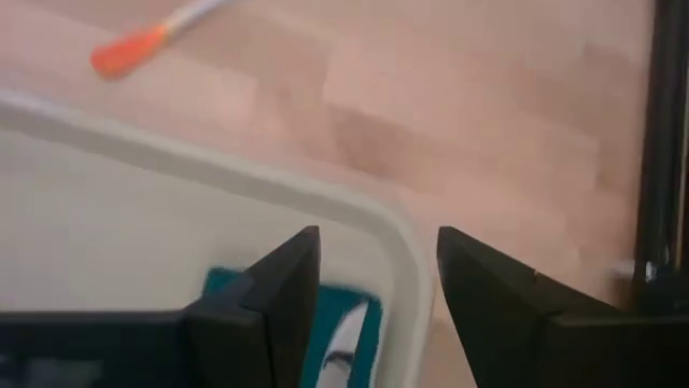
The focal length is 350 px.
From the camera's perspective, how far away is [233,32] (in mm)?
261

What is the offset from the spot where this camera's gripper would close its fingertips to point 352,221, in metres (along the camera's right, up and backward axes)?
(-0.004, -0.003, -0.147)

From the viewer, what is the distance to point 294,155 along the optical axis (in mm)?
259

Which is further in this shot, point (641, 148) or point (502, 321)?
point (641, 148)

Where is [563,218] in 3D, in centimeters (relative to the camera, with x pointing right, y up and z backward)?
(19.5, -2.4, -31.0)

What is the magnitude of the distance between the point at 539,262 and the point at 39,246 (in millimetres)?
365

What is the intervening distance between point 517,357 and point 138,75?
0.892 feet

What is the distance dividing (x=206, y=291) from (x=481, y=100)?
0.266m

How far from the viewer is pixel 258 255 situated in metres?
0.243

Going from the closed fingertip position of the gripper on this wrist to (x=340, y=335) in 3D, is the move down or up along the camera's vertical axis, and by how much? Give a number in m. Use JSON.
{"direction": "down", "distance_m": 0.083}

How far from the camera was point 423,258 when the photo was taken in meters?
0.255

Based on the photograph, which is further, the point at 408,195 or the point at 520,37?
the point at 520,37

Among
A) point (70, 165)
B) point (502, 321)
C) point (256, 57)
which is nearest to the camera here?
point (502, 321)

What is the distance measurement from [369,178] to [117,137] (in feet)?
0.563

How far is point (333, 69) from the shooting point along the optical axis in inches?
10.87

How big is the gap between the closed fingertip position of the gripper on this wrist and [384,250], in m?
0.157

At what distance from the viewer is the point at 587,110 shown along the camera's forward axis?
0.332m

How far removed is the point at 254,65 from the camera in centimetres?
26.2

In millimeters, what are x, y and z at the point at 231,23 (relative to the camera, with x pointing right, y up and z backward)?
(-84, 126, -262)

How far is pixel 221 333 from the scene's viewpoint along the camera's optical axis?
0.163 ft

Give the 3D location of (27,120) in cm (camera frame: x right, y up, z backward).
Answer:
(-19.5, 4.4, -21.5)

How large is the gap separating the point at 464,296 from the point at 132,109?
244mm

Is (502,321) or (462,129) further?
(462,129)

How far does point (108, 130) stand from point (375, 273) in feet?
0.664

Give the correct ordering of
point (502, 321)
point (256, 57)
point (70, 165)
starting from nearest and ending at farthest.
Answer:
point (502, 321)
point (70, 165)
point (256, 57)

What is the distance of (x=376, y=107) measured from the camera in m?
0.280

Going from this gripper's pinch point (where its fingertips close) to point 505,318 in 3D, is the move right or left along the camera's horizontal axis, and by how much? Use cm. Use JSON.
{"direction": "right", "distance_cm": 2.1}
